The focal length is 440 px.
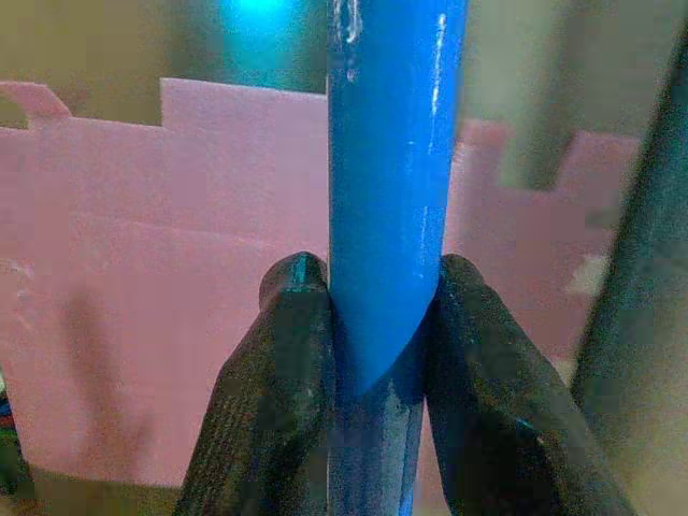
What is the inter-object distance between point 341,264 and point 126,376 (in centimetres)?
41.2

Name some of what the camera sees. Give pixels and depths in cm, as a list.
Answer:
- handle (392, 162): 6.8 cm

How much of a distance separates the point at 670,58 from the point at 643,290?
246mm

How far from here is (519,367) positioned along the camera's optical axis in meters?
0.062

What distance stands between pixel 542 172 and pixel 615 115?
0.065m

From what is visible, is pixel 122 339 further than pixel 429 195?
Yes

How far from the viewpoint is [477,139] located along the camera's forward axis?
12.65 inches

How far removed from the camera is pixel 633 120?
0.316 metres

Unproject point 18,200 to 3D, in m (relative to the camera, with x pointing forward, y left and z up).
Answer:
(0.359, 0.275, 0.040)

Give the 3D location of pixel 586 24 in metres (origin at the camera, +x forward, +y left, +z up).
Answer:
(0.297, -0.170, 0.156)

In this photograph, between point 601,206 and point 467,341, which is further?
point 601,206

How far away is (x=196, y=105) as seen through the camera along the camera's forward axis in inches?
12.71

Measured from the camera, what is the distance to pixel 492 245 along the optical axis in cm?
34.7

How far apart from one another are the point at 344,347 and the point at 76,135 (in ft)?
1.146

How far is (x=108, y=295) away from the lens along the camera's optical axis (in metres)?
0.382

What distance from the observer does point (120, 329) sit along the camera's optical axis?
1.287ft

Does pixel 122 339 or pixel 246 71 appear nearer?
pixel 246 71

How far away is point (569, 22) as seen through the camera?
297mm
